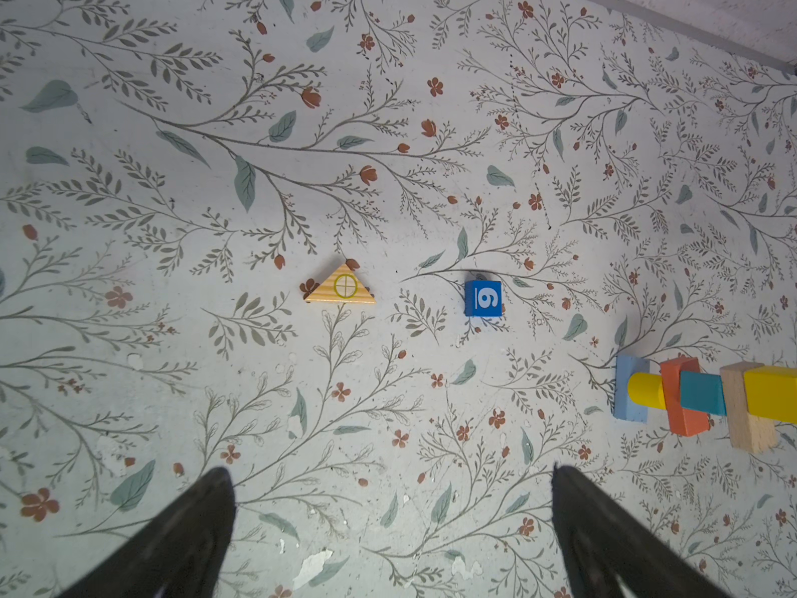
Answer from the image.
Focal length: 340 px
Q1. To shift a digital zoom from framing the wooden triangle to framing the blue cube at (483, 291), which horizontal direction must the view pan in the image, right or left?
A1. Right.

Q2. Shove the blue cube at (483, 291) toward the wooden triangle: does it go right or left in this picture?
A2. Left.

